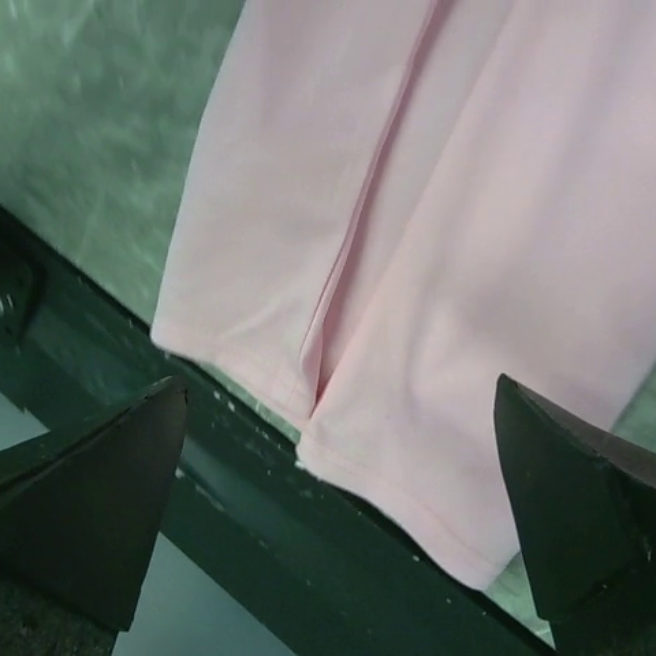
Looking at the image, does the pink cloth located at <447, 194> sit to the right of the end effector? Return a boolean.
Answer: True
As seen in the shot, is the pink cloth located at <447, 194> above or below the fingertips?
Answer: Above.
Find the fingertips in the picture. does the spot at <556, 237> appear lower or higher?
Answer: Higher.
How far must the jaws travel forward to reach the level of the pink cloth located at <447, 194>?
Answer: 11.2 centimeters.
